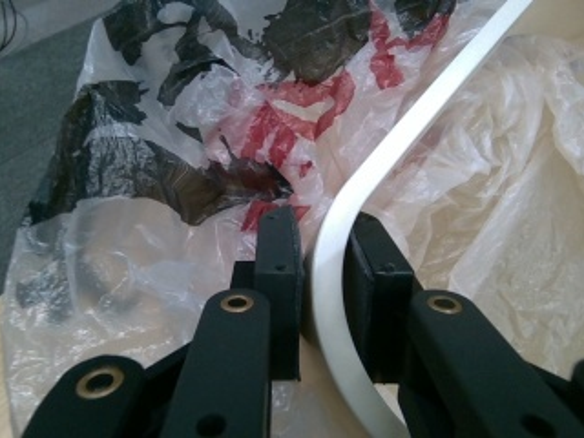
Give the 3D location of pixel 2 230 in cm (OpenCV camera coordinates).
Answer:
(-78.9, 3.3, 105.0)

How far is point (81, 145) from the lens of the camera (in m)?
0.10

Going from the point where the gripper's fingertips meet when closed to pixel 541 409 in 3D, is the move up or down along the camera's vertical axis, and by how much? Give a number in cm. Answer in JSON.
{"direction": "down", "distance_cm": 1.6}

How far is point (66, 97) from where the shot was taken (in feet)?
4.13

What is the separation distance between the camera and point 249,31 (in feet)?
0.48

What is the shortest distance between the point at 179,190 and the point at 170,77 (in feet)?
0.15

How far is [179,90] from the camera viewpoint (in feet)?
0.37

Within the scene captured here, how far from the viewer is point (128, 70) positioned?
0.384ft

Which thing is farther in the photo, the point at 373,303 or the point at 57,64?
the point at 57,64

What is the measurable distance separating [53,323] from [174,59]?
86 mm

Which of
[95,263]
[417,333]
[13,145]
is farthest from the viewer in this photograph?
[13,145]

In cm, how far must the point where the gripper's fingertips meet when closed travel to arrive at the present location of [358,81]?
6.3

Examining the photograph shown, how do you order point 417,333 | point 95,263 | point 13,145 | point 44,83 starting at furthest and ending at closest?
point 44,83, point 13,145, point 95,263, point 417,333

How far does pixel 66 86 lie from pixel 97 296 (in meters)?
1.46

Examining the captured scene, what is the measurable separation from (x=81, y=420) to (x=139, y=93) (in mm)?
91

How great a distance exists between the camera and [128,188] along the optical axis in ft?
0.32

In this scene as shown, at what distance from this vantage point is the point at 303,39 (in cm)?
14.9

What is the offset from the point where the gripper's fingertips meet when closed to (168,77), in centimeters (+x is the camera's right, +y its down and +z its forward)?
(-4.5, -5.1, 0.8)

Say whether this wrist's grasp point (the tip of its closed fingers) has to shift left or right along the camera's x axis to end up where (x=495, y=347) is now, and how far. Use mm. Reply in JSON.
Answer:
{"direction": "right", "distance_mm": 25}

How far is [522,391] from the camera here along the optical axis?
0.172 feet

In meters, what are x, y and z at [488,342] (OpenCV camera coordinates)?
(0.030, 0.019, 0.062)

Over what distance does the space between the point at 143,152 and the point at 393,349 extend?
0.07 metres

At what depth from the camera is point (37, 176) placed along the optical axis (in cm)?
113.1

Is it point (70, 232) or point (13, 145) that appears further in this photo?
point (13, 145)

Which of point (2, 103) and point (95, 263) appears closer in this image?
point (95, 263)

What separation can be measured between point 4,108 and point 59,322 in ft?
4.81

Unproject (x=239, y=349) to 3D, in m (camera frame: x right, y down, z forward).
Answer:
(-0.008, 0.020, 0.060)
